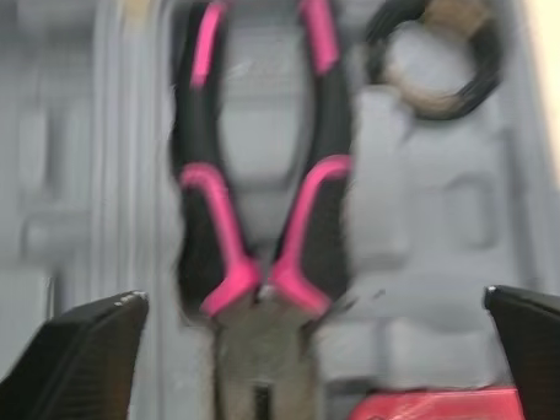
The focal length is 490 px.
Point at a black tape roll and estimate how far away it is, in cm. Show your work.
Location: (452, 9)
Edge pixels: (367, 52), (502, 52)
Apparent span = 502 − 367 = 135 px
Actual span ≈ 4.5 cm
Distance from the camera = focal length × actual span ÷ apparent span = 490 × 4.5 ÷ 135 = 16.3 cm
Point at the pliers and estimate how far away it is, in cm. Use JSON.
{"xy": [263, 322], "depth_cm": 14.1}
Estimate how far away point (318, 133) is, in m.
0.150
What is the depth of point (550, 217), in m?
0.150
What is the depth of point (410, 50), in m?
0.169
